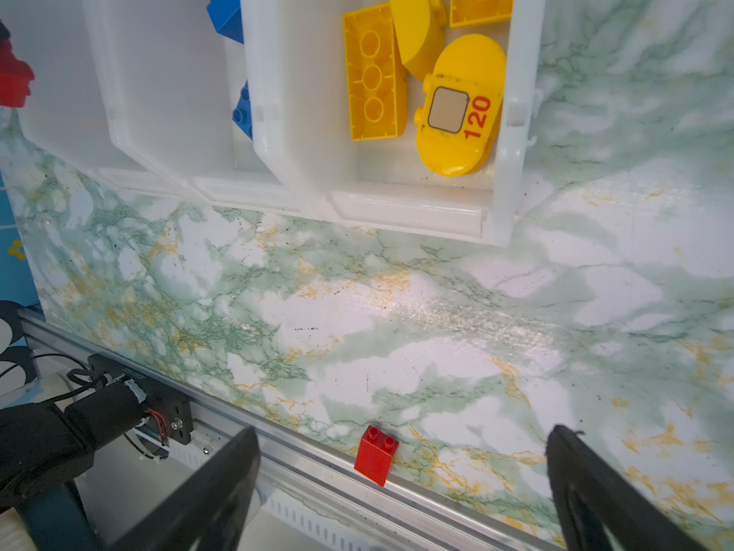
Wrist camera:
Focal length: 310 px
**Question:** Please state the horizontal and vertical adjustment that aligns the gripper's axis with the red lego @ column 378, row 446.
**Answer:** Left 0.7in / down 6.4in

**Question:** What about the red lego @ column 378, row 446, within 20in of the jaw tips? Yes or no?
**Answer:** Yes

